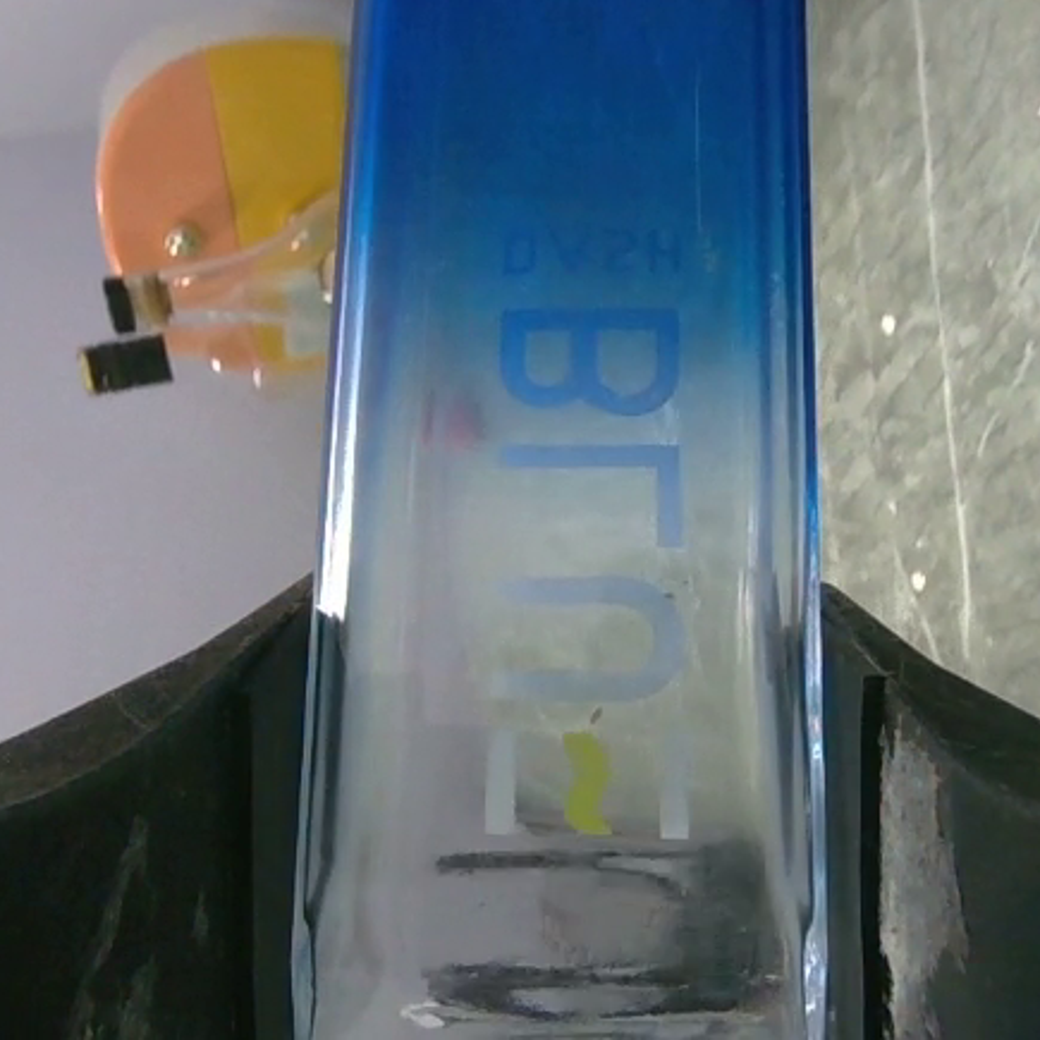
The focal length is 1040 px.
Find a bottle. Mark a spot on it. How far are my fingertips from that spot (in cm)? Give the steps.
Where the fingertips would meet: pixel (580, 592), depth ~ 14.9 cm
Bottle: pixel (563, 866), depth ~ 11.0 cm
Forward = object depth - fingertip depth = 11.0 - 14.9 = -3.9 cm
Right of the fingertips ~ 0.0 cm
Down from the fingertips ~ 2.4 cm
Distance = sqrt(forward**2 + right**2 + down**2) = sqrt((-3.9)**2 + 0.0**2 + 2.4**2) = 4.6 cm
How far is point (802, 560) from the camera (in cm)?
11.8
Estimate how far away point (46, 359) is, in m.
0.883
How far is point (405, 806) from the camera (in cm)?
11.1
